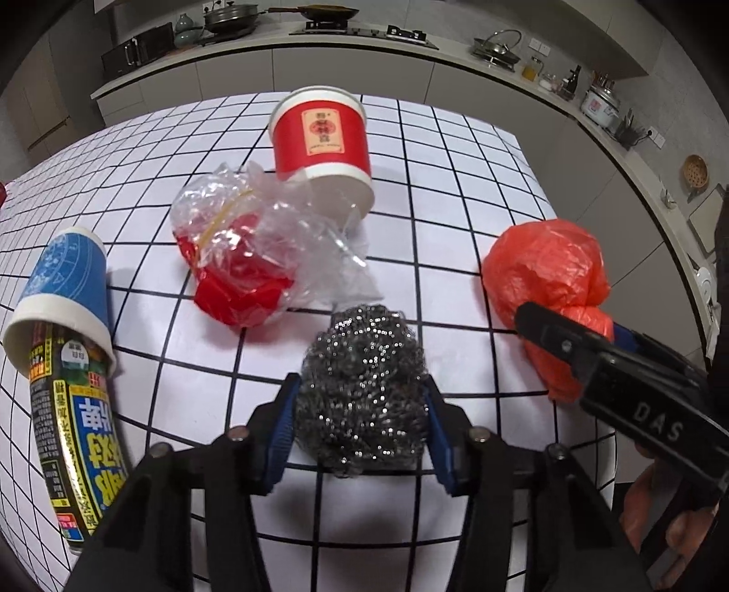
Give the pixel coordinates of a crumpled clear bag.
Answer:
(255, 255)

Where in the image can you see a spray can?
(75, 446)

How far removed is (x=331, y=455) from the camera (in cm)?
9.3

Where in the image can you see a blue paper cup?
(64, 292)

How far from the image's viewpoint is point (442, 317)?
5.84 inches

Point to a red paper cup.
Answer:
(321, 137)

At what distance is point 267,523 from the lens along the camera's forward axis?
9.3 cm

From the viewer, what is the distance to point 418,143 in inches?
9.03

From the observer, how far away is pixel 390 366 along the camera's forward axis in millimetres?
98

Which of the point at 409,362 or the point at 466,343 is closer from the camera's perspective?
the point at 409,362

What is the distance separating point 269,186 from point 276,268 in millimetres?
41

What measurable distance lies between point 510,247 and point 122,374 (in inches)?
9.23

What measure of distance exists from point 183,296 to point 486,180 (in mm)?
259

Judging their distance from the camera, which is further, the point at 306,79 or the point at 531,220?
the point at 306,79

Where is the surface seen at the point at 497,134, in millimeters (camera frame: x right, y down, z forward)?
(186, -230, 277)

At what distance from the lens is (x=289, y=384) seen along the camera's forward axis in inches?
4.18

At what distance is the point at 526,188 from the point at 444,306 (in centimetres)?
18.9

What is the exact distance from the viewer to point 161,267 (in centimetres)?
14.4

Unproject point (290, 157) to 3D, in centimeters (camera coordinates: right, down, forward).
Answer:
(-3.5, -8.0, 12.9)

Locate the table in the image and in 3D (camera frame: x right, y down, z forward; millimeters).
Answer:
(479, 150), at (132, -171, 243)

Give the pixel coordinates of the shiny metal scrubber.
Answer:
(362, 387)

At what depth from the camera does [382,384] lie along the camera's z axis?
0.312 ft

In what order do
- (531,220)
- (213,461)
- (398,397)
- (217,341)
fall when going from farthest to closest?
(531,220), (217,341), (398,397), (213,461)
